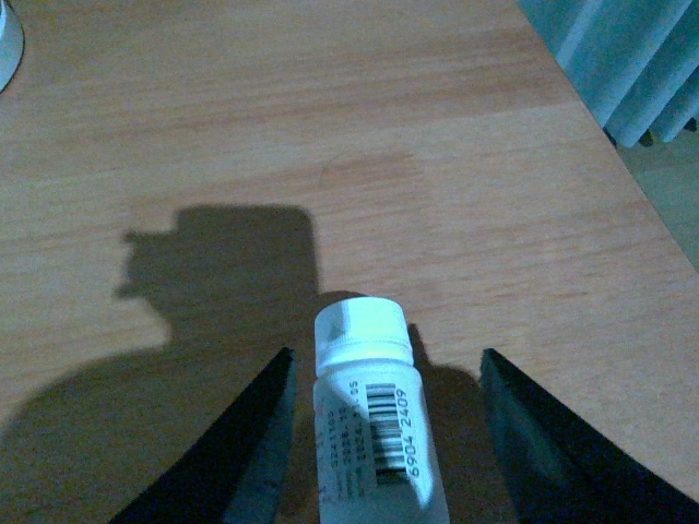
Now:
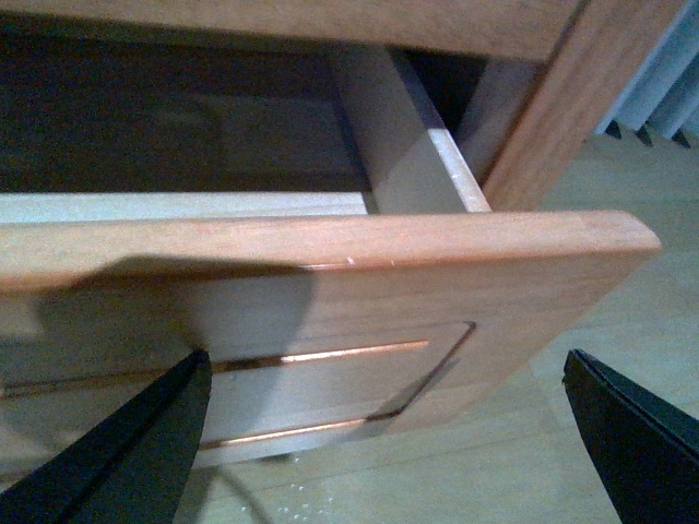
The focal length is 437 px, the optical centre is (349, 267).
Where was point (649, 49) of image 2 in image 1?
out of view
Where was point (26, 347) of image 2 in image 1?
out of view
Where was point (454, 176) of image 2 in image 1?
out of view
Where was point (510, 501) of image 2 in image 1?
out of view
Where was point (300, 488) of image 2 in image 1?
out of view
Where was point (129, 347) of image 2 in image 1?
out of view
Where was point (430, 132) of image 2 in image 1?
out of view
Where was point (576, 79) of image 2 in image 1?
out of view
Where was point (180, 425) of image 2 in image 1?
on the gripper
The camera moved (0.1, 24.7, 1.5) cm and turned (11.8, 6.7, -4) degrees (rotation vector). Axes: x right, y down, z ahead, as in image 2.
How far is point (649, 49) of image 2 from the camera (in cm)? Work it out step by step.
Same point in image 1: out of view, so can't triangulate
Depth by eye ~ 14.7 cm
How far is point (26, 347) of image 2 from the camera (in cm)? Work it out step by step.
Same point in image 1: out of view, so can't triangulate
Depth by eye ~ 8.4 cm
